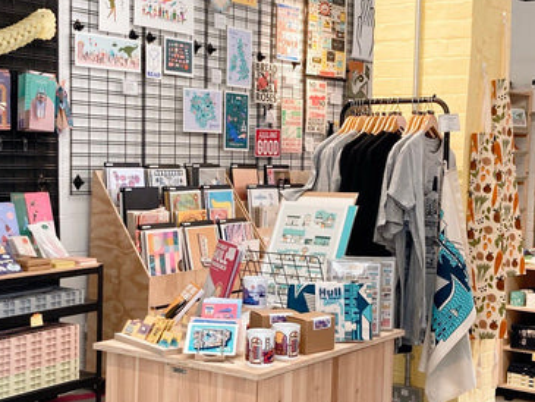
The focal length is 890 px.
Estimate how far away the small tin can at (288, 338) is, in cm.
288.1
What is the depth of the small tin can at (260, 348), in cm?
278.1
